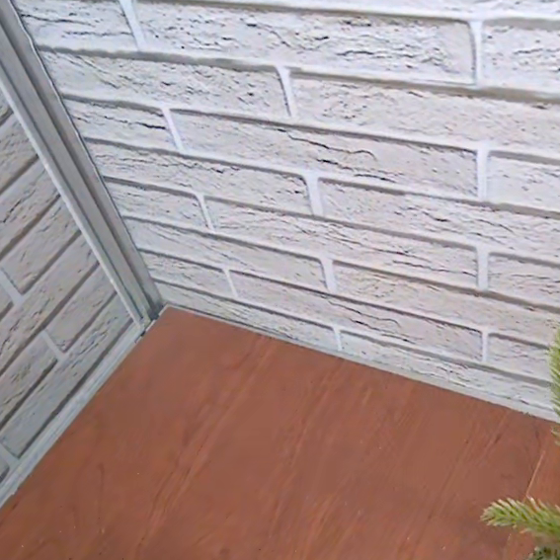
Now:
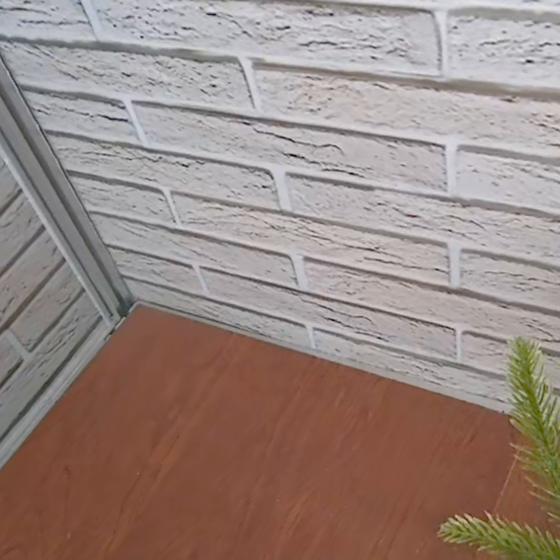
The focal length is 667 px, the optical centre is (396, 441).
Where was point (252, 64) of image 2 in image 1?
[289, 73]
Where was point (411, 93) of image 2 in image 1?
[444, 100]
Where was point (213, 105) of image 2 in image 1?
[250, 112]
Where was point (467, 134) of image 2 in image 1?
[499, 140]
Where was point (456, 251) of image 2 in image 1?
[485, 254]
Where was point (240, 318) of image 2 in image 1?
[268, 321]
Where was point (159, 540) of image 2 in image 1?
[191, 535]
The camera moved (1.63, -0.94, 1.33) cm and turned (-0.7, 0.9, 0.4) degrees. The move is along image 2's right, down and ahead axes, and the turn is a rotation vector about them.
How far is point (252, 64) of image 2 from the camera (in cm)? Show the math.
Match in image 1: (289, 73)
Lens distortion: small, but non-square pixels can throw off triangulation
Depth by eye ≈ 51.5 cm
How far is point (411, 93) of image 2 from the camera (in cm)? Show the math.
Match in image 1: (444, 100)
Lens distortion: small, but non-square pixels can throw off triangulation
Depth by eye ≈ 47.9 cm
